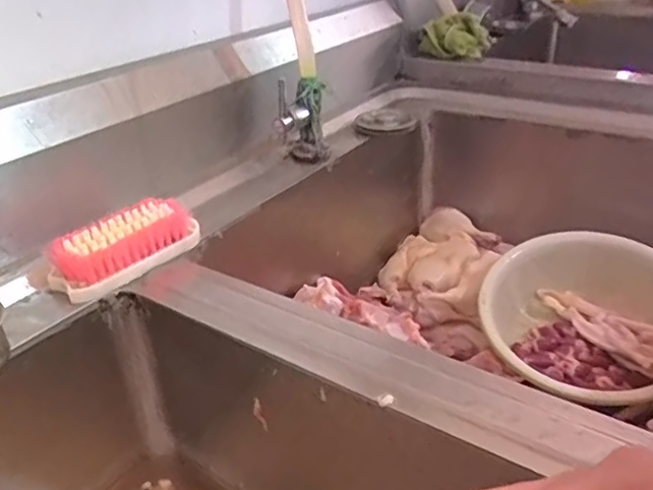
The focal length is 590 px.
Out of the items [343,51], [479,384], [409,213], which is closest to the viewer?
[479,384]

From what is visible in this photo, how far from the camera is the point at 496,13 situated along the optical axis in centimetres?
129.9

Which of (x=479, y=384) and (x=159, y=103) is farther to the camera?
(x=159, y=103)

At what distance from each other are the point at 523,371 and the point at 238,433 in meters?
0.346

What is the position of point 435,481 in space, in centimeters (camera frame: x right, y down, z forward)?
(7.0, 15.1, 37.8)

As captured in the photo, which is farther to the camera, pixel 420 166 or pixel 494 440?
pixel 420 166

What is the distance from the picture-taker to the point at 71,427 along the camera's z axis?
501mm

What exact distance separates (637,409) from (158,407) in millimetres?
495

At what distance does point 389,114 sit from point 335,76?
0.320 ft

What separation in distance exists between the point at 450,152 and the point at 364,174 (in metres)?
0.195

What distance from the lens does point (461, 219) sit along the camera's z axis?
918 mm

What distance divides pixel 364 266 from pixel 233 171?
280 millimetres

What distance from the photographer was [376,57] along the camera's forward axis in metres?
0.927

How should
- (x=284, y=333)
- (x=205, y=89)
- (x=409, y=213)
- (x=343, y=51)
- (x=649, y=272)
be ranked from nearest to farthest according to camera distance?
(x=284, y=333)
(x=205, y=89)
(x=649, y=272)
(x=343, y=51)
(x=409, y=213)

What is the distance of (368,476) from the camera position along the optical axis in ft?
1.383

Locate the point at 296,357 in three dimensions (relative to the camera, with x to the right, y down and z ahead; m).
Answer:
(-0.021, 0.079, 0.414)

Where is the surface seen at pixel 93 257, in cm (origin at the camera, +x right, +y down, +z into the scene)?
(-19.3, 1.0, 48.8)

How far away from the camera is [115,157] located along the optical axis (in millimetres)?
575

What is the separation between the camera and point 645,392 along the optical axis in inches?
24.20

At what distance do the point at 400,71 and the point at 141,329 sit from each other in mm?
657

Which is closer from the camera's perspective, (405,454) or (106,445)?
(405,454)

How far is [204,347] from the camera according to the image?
47.0 centimetres

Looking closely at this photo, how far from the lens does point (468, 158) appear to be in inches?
36.85
